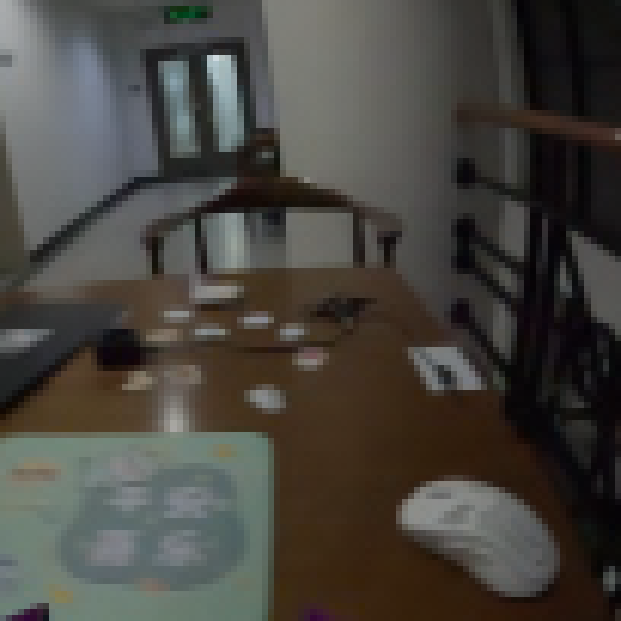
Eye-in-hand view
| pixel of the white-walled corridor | 149,51 |
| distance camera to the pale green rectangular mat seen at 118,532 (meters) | 0.34 |
